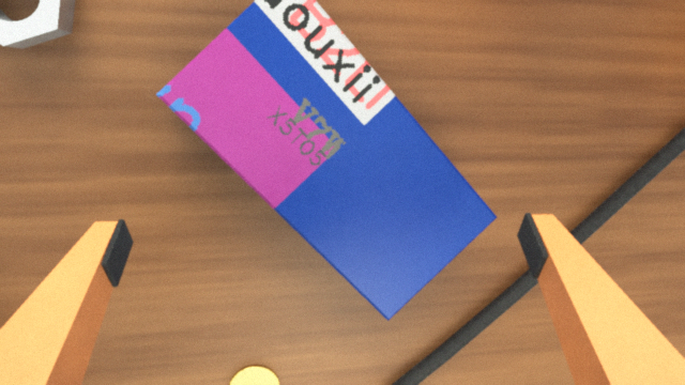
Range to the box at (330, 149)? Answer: 14.1 cm
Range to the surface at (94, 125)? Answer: 15.9 cm
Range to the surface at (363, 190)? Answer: 14.6 cm
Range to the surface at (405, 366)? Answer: 20.2 cm
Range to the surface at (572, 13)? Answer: 18.4 cm
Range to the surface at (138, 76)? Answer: 15.9 cm
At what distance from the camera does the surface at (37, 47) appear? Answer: 15.1 cm
